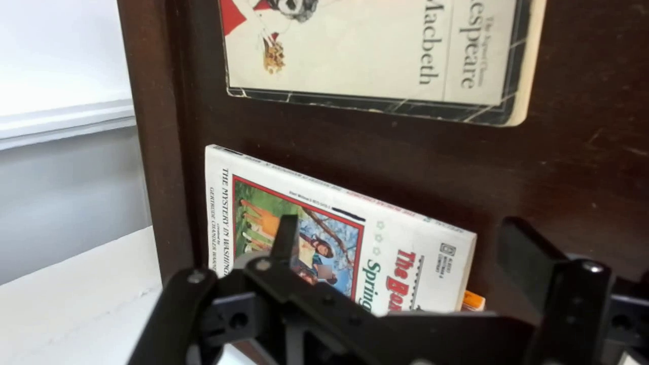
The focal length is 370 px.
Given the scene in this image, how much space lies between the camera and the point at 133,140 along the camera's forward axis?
1.413 meters

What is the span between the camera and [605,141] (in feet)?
0.484

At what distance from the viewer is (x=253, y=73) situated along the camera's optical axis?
0.758 feet

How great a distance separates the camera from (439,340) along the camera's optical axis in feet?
0.284

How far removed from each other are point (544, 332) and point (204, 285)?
8.4 centimetres

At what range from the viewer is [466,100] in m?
0.156

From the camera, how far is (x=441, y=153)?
190mm

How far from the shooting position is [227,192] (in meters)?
0.264

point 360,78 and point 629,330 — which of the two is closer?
point 629,330

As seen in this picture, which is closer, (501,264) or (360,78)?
(501,264)

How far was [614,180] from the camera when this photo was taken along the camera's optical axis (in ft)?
0.490

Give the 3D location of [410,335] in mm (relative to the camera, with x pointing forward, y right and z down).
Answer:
(84, 19, 34)

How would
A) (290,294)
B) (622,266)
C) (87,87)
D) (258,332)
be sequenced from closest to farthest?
(290,294)
(258,332)
(622,266)
(87,87)

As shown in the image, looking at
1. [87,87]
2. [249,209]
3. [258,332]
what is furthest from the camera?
[87,87]

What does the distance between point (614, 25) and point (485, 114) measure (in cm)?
5.2

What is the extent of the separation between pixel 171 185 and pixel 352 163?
18.8cm

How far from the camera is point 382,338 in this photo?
7.7cm

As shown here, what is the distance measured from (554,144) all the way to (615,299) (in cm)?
7.2

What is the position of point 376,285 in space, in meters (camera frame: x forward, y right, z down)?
(0.208, 0.027, 0.057)

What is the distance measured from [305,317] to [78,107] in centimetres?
131.2

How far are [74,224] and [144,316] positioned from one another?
1163 mm

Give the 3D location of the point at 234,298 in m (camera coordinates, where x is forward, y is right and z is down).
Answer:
(0.110, -0.028, 0.034)
